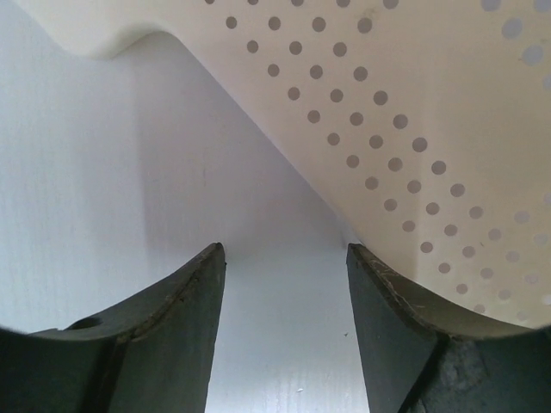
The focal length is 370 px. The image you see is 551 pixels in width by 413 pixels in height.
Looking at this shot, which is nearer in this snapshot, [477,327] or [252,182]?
[477,327]

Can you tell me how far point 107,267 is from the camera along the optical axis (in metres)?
0.149

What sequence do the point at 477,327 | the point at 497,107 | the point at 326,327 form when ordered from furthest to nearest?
the point at 326,327 → the point at 497,107 → the point at 477,327

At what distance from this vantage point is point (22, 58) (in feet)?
0.467

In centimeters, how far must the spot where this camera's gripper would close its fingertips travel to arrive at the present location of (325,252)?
1.6

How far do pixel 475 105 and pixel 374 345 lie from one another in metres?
0.093

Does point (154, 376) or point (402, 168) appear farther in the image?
point (402, 168)

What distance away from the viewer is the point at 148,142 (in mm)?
145

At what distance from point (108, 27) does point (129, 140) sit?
1.68 inches

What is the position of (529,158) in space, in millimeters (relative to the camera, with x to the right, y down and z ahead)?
(94, -18, 132)

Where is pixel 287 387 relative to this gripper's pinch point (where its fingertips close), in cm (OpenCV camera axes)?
(0.0, 5.7, 0.4)

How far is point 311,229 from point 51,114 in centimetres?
11.0

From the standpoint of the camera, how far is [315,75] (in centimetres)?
13.7

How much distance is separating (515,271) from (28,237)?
0.191 m

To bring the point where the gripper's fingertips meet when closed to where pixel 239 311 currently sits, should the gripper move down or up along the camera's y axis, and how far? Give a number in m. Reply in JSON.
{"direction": "down", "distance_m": 0.024}

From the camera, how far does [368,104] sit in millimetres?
136

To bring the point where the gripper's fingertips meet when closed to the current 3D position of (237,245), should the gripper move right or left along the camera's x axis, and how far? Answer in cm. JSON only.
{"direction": "left", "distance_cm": 2.0}

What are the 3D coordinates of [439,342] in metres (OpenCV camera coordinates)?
(0.026, 0.021, 0.057)

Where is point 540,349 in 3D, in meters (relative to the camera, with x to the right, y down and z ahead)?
(0.029, 0.016, 0.039)

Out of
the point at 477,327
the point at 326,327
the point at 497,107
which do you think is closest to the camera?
the point at 477,327

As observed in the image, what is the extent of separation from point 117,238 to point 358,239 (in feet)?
0.315

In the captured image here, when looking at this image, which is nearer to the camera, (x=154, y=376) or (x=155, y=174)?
(x=154, y=376)

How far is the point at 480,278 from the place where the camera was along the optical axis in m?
0.143

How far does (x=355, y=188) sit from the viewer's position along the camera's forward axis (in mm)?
143

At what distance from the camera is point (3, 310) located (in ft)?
0.491

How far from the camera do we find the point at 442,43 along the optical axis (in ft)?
0.424

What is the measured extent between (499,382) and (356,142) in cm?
10.4
